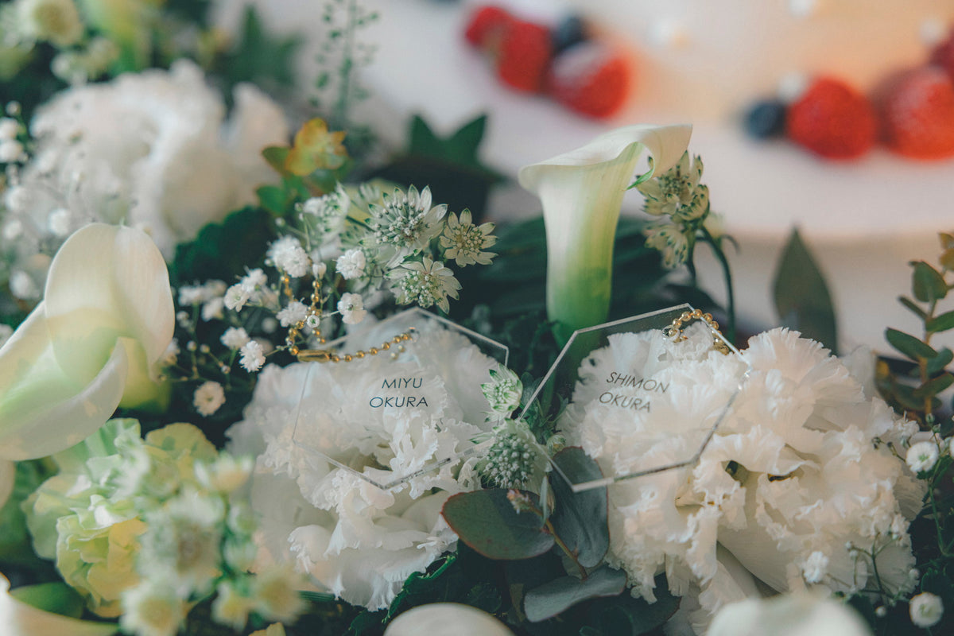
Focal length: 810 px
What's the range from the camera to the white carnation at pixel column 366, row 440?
about 19.6 cm
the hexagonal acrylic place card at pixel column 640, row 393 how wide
about 4.4 cm
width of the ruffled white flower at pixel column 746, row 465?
about 7.7 cm
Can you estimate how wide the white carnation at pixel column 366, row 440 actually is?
about 6.6 cm
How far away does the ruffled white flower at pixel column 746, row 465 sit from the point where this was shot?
about 17.3 cm
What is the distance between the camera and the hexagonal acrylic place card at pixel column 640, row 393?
about 18.1 cm
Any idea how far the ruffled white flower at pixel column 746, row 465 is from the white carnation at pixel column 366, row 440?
about 8.7 cm
